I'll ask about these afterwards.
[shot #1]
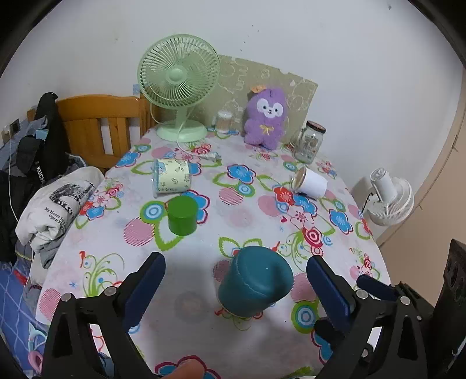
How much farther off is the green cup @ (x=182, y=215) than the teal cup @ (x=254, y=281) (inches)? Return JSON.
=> {"value_in": 4.6}
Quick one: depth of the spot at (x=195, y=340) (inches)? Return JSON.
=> {"value_in": 6.9}
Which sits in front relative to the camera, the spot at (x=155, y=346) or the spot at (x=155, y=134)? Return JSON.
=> {"value": "spot at (x=155, y=346)"}
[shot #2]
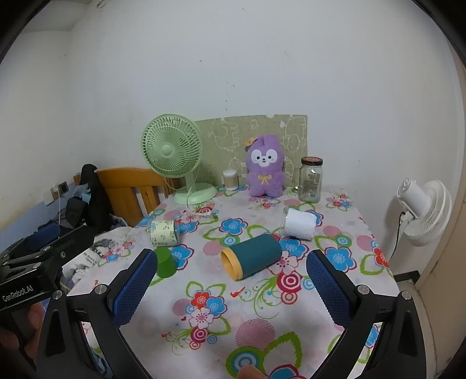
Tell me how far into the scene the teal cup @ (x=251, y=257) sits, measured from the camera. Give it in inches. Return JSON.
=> {"value_in": 12.1}
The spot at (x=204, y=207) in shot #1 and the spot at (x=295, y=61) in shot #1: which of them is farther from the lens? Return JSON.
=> {"value": "spot at (x=295, y=61) in shot #1"}
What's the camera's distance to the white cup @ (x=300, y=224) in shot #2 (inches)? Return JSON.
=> {"value_in": 14.8}
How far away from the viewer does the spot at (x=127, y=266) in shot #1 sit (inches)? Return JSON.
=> {"value_in": 8.8}
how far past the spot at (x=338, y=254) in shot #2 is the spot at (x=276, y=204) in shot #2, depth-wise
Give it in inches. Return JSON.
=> {"value_in": 9.5}
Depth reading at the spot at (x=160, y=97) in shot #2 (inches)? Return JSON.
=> {"value_in": 25.5}
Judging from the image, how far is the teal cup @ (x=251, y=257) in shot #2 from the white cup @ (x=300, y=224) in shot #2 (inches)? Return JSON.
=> {"value_in": 5.6}
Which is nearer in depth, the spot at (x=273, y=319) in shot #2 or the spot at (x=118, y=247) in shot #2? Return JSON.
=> {"value": "spot at (x=273, y=319) in shot #2"}
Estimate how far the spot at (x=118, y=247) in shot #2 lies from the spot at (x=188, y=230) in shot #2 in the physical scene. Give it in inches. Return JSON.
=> {"value_in": 8.7}
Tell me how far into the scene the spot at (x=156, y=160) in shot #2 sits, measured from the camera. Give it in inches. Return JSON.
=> {"value_in": 21.5}
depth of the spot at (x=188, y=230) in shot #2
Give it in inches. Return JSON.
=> {"value_in": 19.5}
